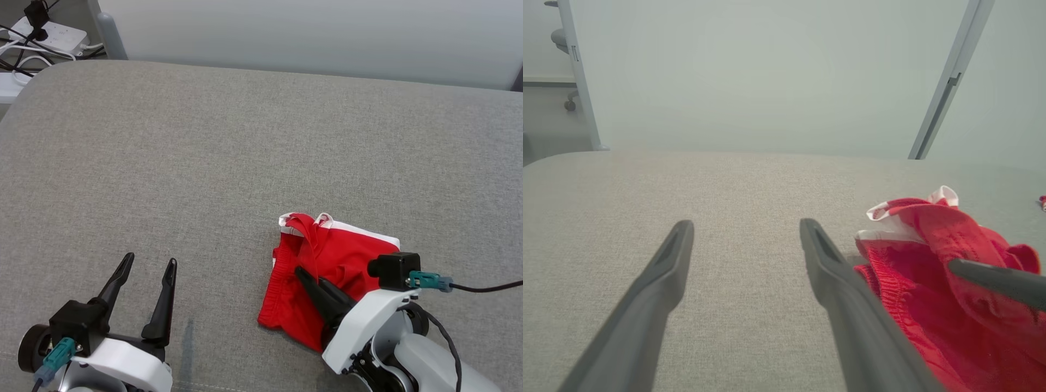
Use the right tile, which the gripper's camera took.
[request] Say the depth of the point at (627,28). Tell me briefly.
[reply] Somewhere near 60.5 centimetres.
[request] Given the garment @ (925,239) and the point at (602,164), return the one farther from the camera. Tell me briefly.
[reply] the point at (602,164)
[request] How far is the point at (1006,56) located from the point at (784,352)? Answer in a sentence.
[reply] I'd say 98.3 centimetres.
